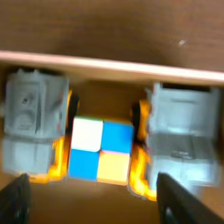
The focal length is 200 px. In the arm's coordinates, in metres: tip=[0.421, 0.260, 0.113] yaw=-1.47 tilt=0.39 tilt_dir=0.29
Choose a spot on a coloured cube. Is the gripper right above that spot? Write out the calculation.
Coloured cube: at (101, 149)
Going straight down, the gripper lands at: (94, 149)
Offset right in the image ≈ 0.005 m
Offset up in the image ≈ 0.000 m
Image right, in the arm's axes = (cos(yaw), sin(yaw)) = (cos(-1.47), sin(-1.47)) = (0.101, -0.995)
Image up, in the arm's axes = (-sin(yaw), cos(yaw)) = (0.995, 0.101)
Move = offset right × image right + offset up × image up = 0.005 × (0.101, -0.995) + 0.000 × (0.995, 0.101) = (0.001, -0.005) m
Target = tip + move = (0.421, 0.260) + (0.001, -0.005) = (0.422, 0.255) m
Length of the move = √(0.001² + (-0.005)²) = 0.005 m
Lined up (within 0.02 m)? 0.005 < 0.02, so yes
